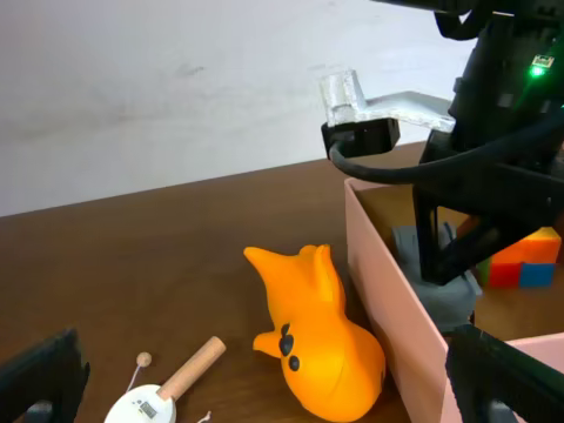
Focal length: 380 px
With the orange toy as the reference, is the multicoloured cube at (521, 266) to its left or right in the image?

right

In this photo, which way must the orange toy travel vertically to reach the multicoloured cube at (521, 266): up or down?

up

